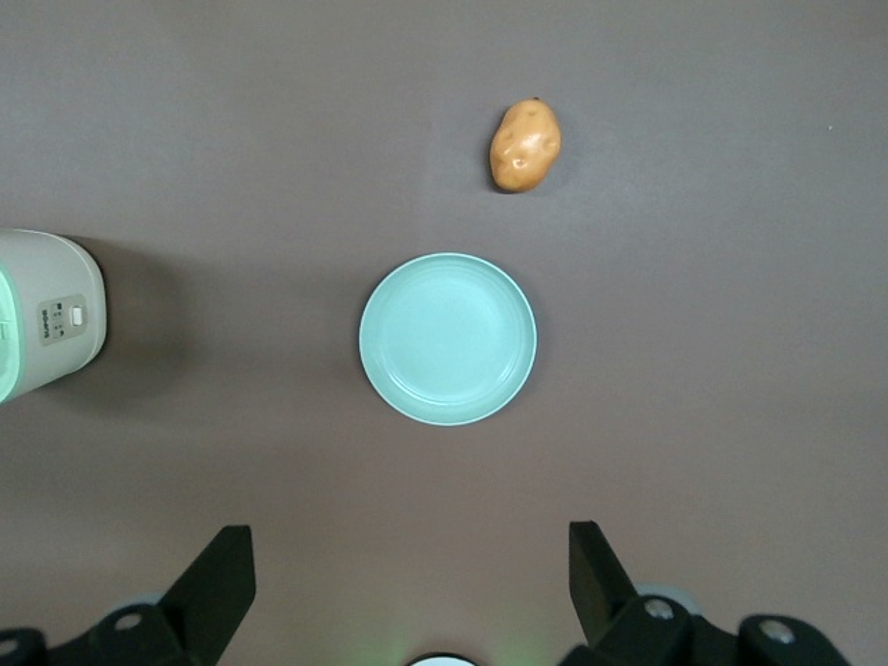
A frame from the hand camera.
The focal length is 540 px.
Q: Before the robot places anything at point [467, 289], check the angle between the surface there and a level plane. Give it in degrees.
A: 2
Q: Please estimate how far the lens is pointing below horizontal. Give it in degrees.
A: 78
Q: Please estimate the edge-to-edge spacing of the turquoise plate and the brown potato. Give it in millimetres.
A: 78
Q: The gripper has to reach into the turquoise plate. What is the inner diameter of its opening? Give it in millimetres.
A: 183
